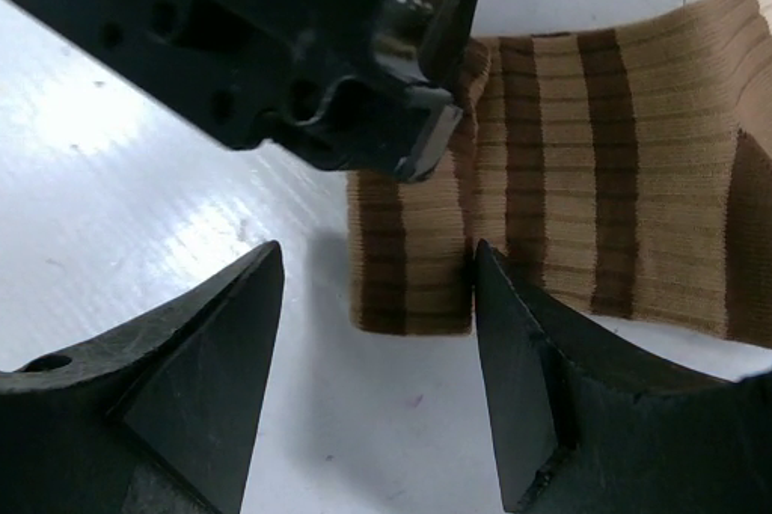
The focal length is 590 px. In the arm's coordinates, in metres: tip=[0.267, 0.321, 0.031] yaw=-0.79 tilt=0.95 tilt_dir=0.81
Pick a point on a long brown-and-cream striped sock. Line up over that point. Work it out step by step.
Long brown-and-cream striped sock: at (664, 166)
Spot straight below the gripper: (376, 259)
Error right in the image ≈ 0.076 m
Error up in the image ≈ 0.024 m
Image right, in the arm's axes = (cos(yaw), sin(yaw)) = (cos(-0.79), sin(-0.79)) = (0.704, -0.710)
Image up, in the arm's axes = (-sin(yaw), cos(yaw)) = (0.710, 0.704)
Move = error right · image right + error up · image up = 0.076 · (0.704, -0.710) + 0.024 · (0.710, 0.704) = (0.071, -0.037) m
Goal = tip + move = (0.267, 0.321) + (0.071, -0.037) = (0.338, 0.284) m
Length of the move = √(0.071² + (-0.037)²) = 0.080 m
Lined up before the move (within 0.02 m)? 0.080 ≥ 0.02, so no
